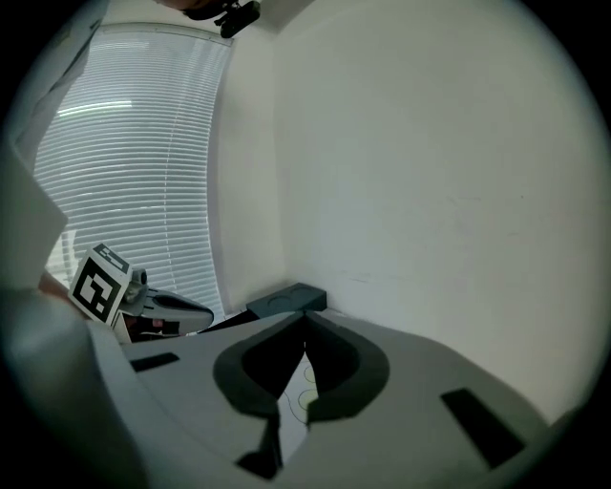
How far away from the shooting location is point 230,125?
478 millimetres

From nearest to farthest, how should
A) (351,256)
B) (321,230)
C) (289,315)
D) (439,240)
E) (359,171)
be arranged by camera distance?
(289,315) < (439,240) < (359,171) < (351,256) < (321,230)

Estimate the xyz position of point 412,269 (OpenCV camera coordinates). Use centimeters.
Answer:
(24.7, 6.3, 28.7)

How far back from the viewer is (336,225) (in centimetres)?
43.2

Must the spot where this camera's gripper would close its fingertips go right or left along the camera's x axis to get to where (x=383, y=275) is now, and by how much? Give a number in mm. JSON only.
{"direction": "right", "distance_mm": 206}

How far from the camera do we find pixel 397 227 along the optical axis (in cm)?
30.4

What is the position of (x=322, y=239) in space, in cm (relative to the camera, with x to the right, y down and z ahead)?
(5.3, -1.1, 48.1)

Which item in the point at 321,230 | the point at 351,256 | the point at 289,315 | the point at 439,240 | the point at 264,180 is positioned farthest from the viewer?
the point at 264,180

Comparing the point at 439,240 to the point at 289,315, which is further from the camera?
the point at 439,240

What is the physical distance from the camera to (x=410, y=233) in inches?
11.21

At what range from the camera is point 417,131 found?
226mm

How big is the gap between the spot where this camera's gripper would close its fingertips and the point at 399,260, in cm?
30.6

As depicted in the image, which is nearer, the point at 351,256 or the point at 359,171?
the point at 359,171

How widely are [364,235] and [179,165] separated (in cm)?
66.4

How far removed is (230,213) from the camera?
0.511 meters

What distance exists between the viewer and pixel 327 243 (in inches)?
18.34

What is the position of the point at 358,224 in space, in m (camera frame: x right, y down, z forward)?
(0.142, -0.048, 0.379)

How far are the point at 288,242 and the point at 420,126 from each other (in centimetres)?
58.1

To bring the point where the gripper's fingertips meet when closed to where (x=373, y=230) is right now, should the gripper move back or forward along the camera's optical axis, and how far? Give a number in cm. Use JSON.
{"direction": "forward", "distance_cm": 24.3}

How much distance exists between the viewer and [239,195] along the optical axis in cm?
53.0

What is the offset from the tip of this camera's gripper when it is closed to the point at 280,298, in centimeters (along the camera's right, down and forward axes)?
(-8.0, 13.4, 35.4)

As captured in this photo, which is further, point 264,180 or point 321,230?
point 264,180

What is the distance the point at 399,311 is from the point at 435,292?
105mm

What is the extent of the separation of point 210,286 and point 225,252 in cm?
14.0

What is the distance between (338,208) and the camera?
0.419 meters

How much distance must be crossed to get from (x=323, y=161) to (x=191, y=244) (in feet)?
1.745

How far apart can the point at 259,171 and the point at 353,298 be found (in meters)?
0.622
